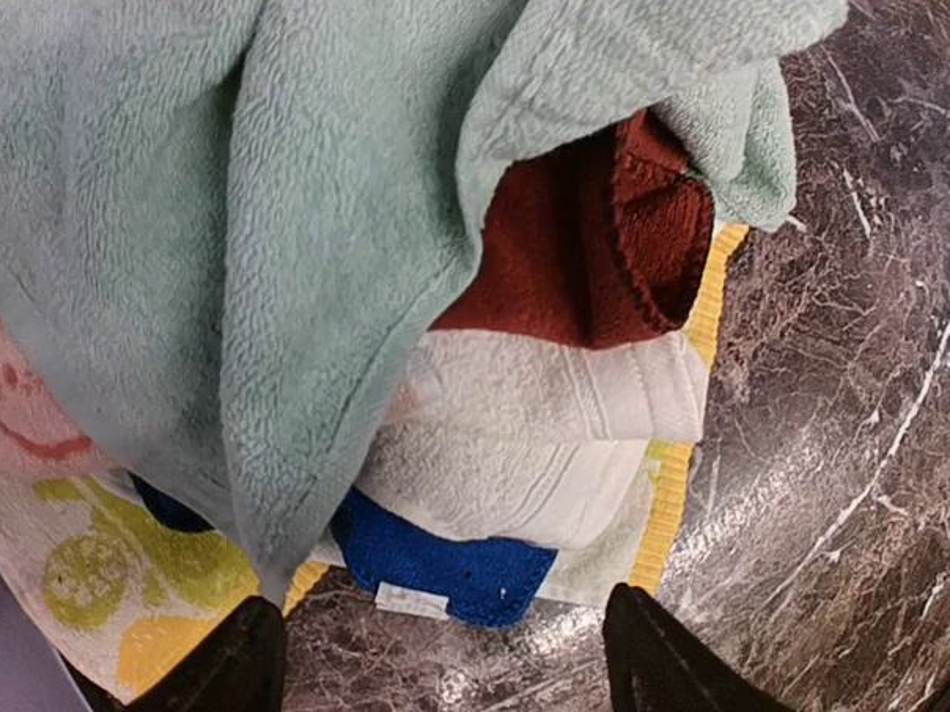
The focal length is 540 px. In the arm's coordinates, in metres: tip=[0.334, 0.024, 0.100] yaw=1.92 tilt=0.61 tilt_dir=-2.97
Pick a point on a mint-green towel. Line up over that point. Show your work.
Mint-green towel: pixel (151, 102)
Spot straight below the gripper: (418, 549)
Gap right in the picture ≈ -0.053 m
Gap up in the picture ≈ 0.093 m
Picture right, in the arm's axes = (cos(yaw), sin(yaw)) = (cos(1.92), sin(1.92)) = (-0.342, 0.940)
Picture up, in the arm's axes = (-sin(yaw), cos(yaw)) = (-0.940, -0.342)
Move = gap right * picture right + gap up * picture up = -0.053 * (-0.342, 0.940) + 0.093 * (-0.940, -0.342) = (-0.069, -0.082) m
New position = tip + move = (0.334, 0.024) + (-0.069, -0.082) = (0.265, -0.058) m
Length of the move = sqrt((-0.069)^2 + (-0.082)^2) = 0.107 m
Lined up before moving (within 0.02 m)? 0.107 >= 0.02, so no
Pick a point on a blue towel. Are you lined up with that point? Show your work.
Blue towel: pixel (489, 579)
Spot straight below the gripper: (418, 549)
Gap right in the picture ≈ 0.025 m
Gap up in the picture ≈ -0.014 m
Picture right, in the arm's axes = (cos(yaw), sin(yaw)) = (cos(1.92), sin(1.92)) = (-0.342, 0.940)
Picture up, in the arm's axes = (-sin(yaw), cos(yaw)) = (-0.940, -0.342)
Move = gap right * picture right + gap up * picture up = 0.025 * (-0.342, 0.940) + (-0.014) * (-0.940, -0.342) = (0.005, 0.028) m
New position = tip + move = (0.334, 0.024) + (0.005, 0.028) = (0.339, 0.052) m
Length of the move = sqrt(0.005^2 + 0.028^2) = 0.028 m
Lined up (within 0.02 m)? 0.028 >= 0.02, so no
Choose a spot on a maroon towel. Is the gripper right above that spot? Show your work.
Maroon towel: pixel (598, 225)
Spot straight below the gripper: (418, 549)
Gap right in the picture ≈ 0.038 m
Gap up in the picture ≈ 0.082 m
Picture right, in the arm's axes = (cos(yaw), sin(yaw)) = (cos(1.92), sin(1.92)) = (-0.342, 0.940)
Picture up, in the arm's axes = (-sin(yaw), cos(yaw)) = (-0.940, -0.342)
Move = gap right * picture right + gap up * picture up = 0.038 * (-0.342, 0.940) + 0.082 * (-0.940, -0.342) = (-0.090, 0.008) m
New position = tip + move = (0.334, 0.024) + (-0.090, 0.008) = (0.244, 0.032) m
Length of the move = sqrt((-0.090)^2 + 0.008^2) = 0.090 m
Lined up (within 0.02 m)? 0.090 >= 0.02, so no
